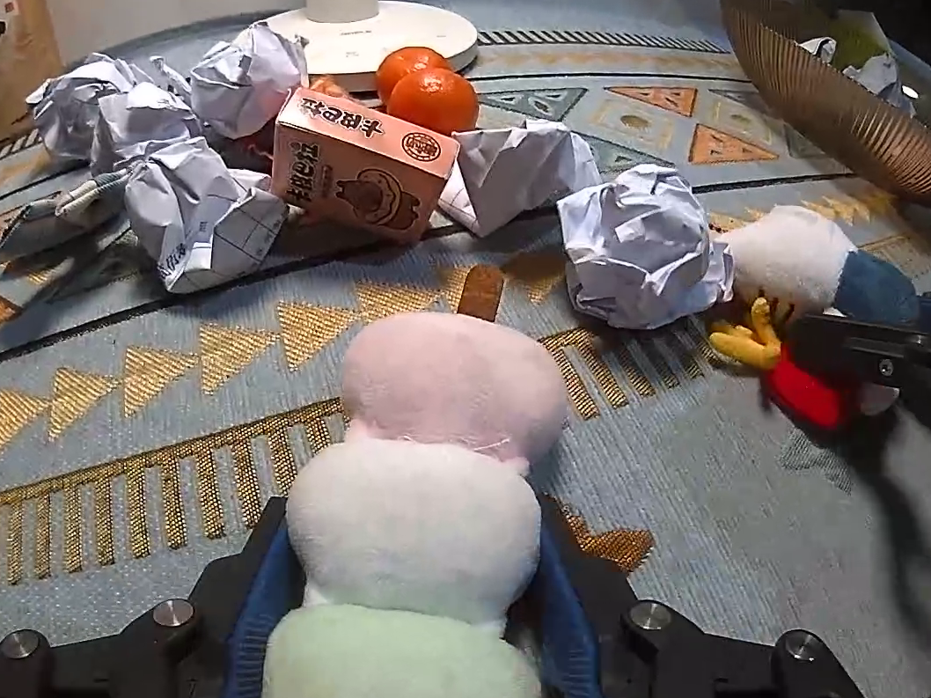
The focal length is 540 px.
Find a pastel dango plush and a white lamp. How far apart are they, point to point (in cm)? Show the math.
Pastel dango plush: pixel (392, 524), depth ≈ 9.7 cm
White lamp: pixel (348, 27), depth ≈ 30.0 cm
Difference across the image ≈ 25.4 cm
Depth difference = 30.0 − 9.7 = 20.3 cm
Distance = √(difference across the image² + depth difference²) = √(25.4² + 20.3²) = 32.5 cm
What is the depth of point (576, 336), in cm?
16.5
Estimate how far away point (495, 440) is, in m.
0.12
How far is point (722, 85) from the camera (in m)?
0.32
